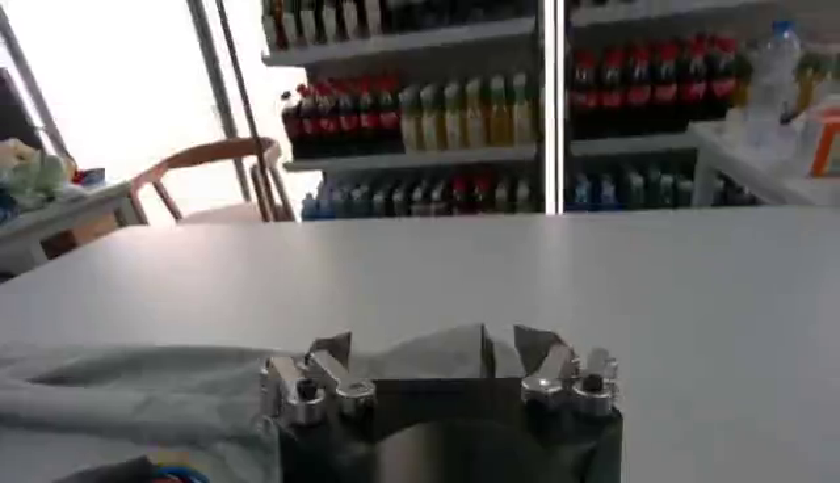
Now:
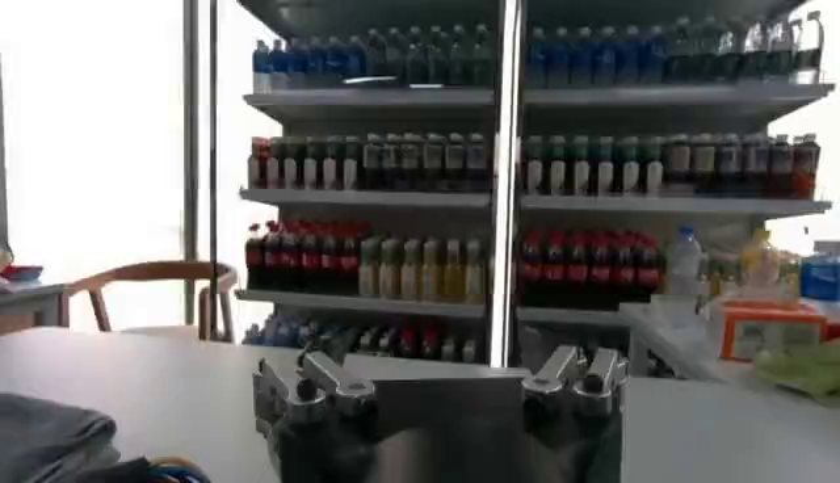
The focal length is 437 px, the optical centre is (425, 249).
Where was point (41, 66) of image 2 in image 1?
out of view
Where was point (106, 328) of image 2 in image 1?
[178, 215]
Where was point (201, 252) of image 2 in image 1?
[240, 129]
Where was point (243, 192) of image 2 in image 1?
[265, 58]
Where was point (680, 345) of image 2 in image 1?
[760, 166]
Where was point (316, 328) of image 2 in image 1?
[368, 189]
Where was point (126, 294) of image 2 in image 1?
[185, 180]
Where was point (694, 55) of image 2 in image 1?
out of view
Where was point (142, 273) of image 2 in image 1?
[192, 159]
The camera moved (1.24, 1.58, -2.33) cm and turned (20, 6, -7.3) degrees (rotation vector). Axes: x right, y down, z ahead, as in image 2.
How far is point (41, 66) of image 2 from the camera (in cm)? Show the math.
Match in image 1: out of view, so can't triangulate
Depth ≈ 231.0 cm
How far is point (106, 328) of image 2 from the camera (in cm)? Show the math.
Match in image 1: (178, 215)
Lens distortion: small
With the camera's turn undone = (178, 215) rotated by (-20, -6, 7.3) degrees = (104, 335)
Shift in y = 335 - 328 = 7 px, too small to triangulate
Depth ≈ 181.6 cm
